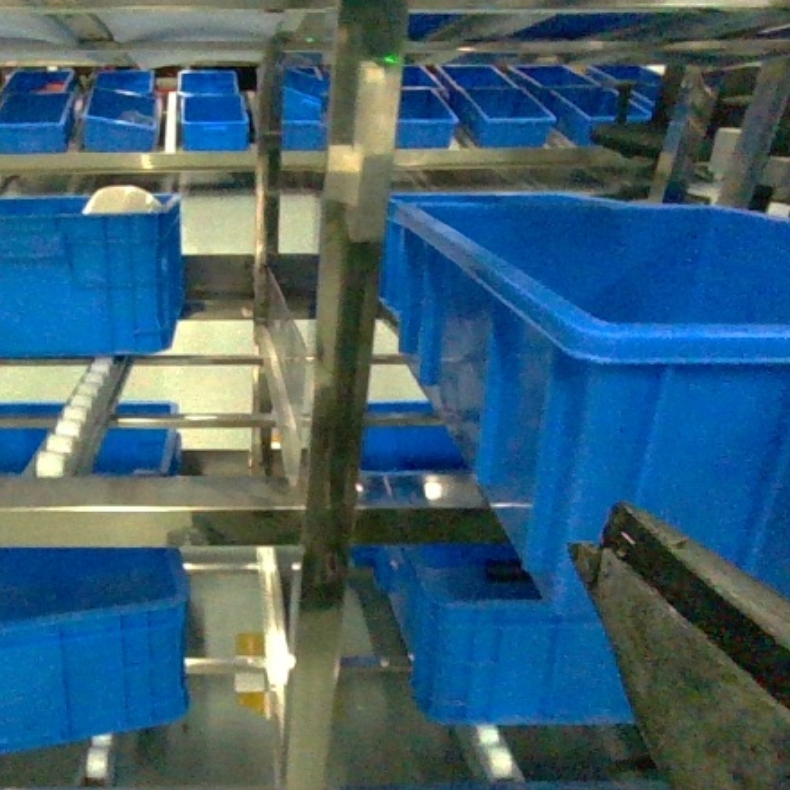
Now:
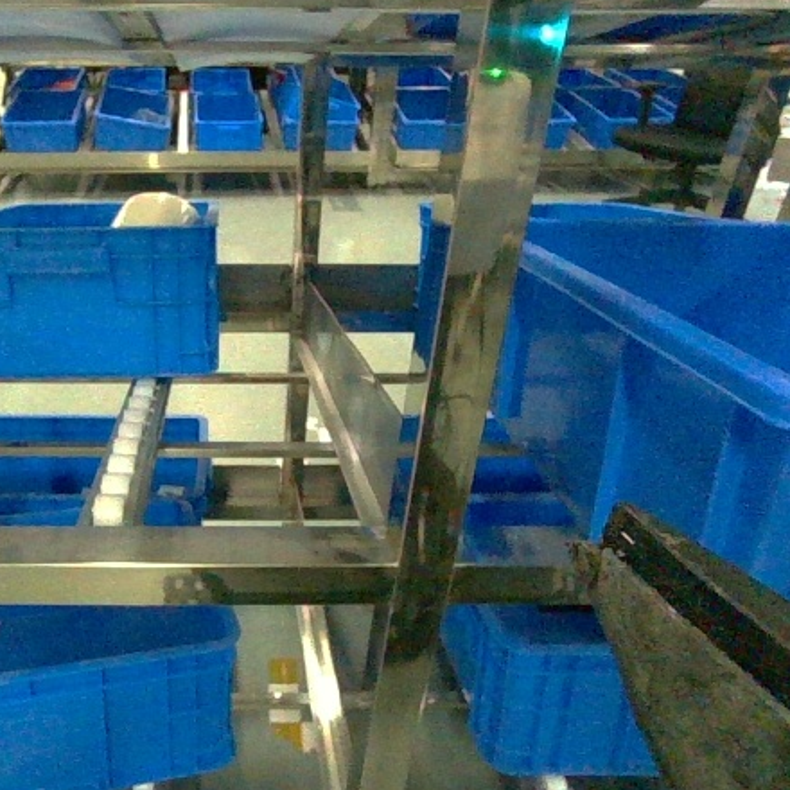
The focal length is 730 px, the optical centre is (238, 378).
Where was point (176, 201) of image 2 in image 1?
[142, 194]
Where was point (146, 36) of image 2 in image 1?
[98, 37]
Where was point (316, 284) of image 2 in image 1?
[276, 273]
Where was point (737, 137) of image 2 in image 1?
[673, 132]
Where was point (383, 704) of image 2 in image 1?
[304, 642]
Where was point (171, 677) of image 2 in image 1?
[124, 632]
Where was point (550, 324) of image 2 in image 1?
[452, 294]
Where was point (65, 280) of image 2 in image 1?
[26, 265]
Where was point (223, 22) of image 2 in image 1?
[165, 23]
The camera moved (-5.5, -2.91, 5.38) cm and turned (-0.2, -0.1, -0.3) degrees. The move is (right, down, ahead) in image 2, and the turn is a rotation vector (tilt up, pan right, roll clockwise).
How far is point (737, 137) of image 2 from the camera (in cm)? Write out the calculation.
Match in image 1: (673, 132)
Lens distortion: small
Without the rotation = (673, 132) rotated by (0.2, 0.1, 0.3) degrees = (677, 131)
Parallax in x = 677 - 737 = -60 px
Pixels from centre = 677 - 238 = 439 px
Depth = (focal length * move right - pixels from centre * move ahead) / parallax = (730 * (-5.5) - 439 * 5.38) / (-60) = (-4015 - 2361.82) / (-60) = -6376.82 / (-60) = 106.3 cm
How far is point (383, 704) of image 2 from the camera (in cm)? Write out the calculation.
Match in image 1: (304, 642)
Lens distortion: small
Without the rotation = (304, 642) rotated by (0.2, 0.1, 0.3) degrees = (304, 640)
Parallax in x = 304 - 383 = -79 px
Pixels from centre = 304 - 238 = 66 px
Depth = (focal length * move right - pixels from centre * move ahead) / parallax = (730 * (-5.5) - 66 * 5.38) / (-79) = (-4015 - 355.08) / (-79) = -4370.08 / (-79) = 55.3 cm
